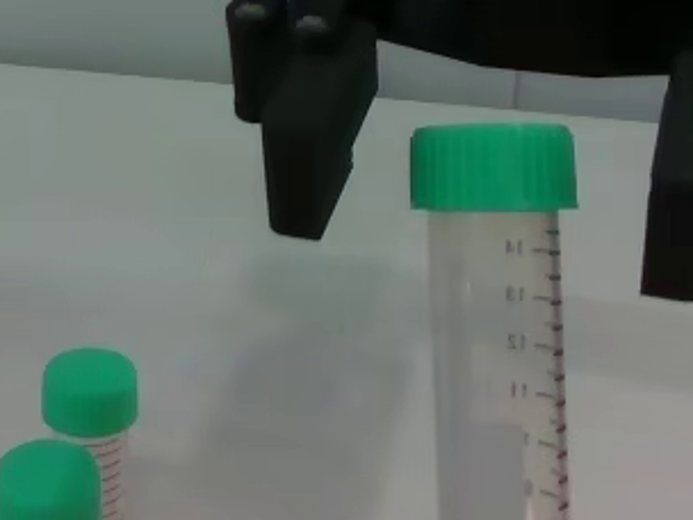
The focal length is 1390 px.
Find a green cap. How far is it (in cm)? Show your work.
Pixel: (92, 388)
Edges: (44, 394), (135, 394)
Span in pixels = 135 − 44 = 91 px
True span ≈ 1.9 cm
Depth = focal length × true span / span in pixels = 1390 × 1.9 / 91 = 29.0 cm
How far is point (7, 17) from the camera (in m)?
0.863
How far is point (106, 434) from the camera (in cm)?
29.6
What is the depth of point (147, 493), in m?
0.456
